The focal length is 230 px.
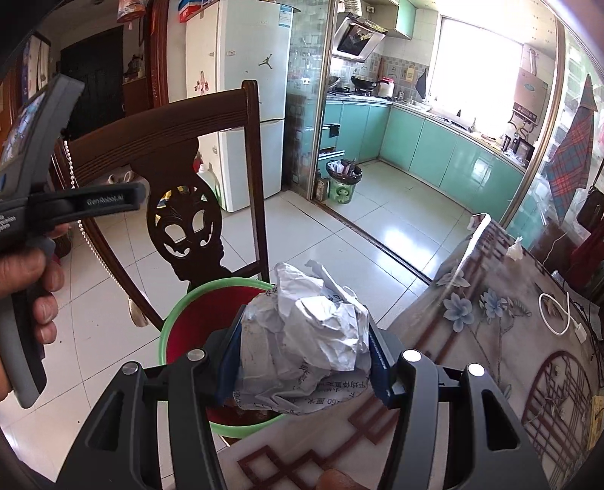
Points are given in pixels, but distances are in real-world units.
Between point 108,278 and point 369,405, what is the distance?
1570 millimetres

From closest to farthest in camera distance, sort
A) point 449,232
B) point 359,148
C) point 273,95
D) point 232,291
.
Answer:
point 232,291 → point 273,95 → point 449,232 → point 359,148

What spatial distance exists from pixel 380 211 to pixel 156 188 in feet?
5.506

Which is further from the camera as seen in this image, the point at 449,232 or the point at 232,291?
the point at 449,232

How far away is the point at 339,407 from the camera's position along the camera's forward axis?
0.183 metres

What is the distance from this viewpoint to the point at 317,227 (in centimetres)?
155.1

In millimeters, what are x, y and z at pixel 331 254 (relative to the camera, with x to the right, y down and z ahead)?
(172, 2, 1382)

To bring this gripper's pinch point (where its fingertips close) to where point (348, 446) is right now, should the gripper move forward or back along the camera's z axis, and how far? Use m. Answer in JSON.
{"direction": "forward", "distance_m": 0.025}

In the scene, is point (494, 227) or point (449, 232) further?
point (449, 232)

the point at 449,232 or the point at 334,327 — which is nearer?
the point at 334,327

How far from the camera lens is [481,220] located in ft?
1.512

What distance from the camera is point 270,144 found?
1.431 metres

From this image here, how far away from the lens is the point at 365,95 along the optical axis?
1.872m

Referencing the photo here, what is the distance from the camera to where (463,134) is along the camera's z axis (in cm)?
166.1

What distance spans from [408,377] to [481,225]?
1.822 feet

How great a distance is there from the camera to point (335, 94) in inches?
63.01

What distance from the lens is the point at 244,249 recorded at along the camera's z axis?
4.489ft

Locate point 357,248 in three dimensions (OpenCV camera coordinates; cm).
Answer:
(34.5, -3.3, 143.5)

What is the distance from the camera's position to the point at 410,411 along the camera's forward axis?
4.9 cm

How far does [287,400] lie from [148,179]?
41.5cm

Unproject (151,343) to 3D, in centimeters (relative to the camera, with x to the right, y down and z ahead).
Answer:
(-72.3, 42.9, 87.6)

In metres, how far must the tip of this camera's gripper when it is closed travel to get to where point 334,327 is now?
0.049

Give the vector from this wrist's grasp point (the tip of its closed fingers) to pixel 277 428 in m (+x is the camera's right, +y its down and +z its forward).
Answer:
(-0.025, 0.131, 0.047)

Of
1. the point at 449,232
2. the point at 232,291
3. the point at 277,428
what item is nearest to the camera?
the point at 277,428

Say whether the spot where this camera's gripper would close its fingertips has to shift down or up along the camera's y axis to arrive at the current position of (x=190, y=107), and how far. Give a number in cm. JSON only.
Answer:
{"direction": "up", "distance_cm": 30.3}

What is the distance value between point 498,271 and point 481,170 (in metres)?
2.136

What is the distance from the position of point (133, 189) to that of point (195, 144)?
312 mm
